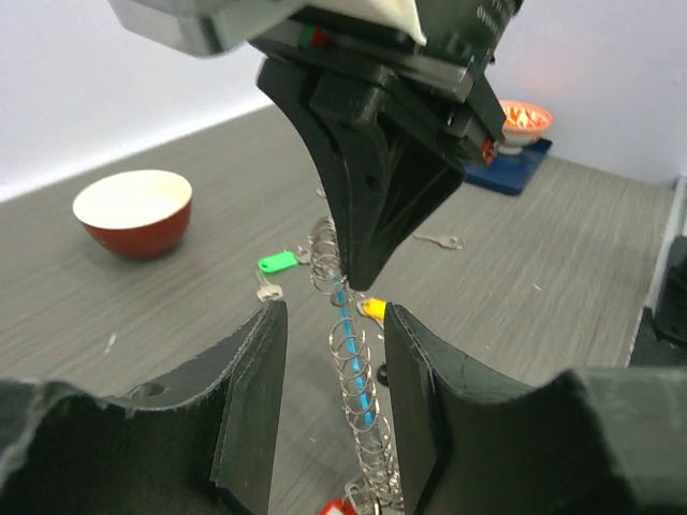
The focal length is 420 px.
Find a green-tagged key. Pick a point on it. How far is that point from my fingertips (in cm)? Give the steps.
Where the fingertips would meet: pixel (334, 311), depth ≈ 14.9 cm
Green-tagged key: pixel (284, 260), depth ≈ 46.0 cm
Forward = object depth - fingertip depth = 46.0 - 14.9 = 31.1 cm
Right of the fingertips ≈ -6.1 cm
Down from the fingertips ≈ -1.8 cm
Distance = sqrt(forward^2 + right^2 + down^2) = sqrt(31.1^2 + (-6.1)^2 + (-1.8)^2) = 31.7 cm
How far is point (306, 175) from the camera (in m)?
0.62
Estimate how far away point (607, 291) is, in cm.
44.5
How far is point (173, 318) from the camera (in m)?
0.40
